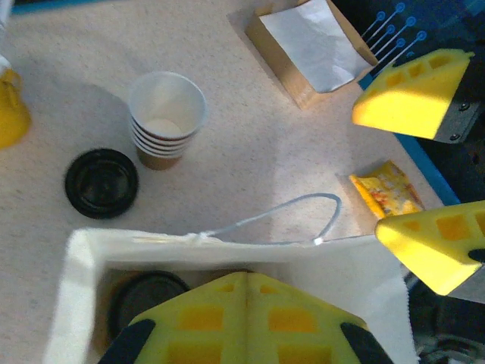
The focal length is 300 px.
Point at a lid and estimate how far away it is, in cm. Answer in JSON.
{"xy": [101, 178], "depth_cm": 39.5}
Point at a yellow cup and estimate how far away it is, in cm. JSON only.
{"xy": [14, 111], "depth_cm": 36.1}
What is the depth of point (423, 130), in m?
0.189
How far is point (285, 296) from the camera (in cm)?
7.4
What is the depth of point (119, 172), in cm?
40.4
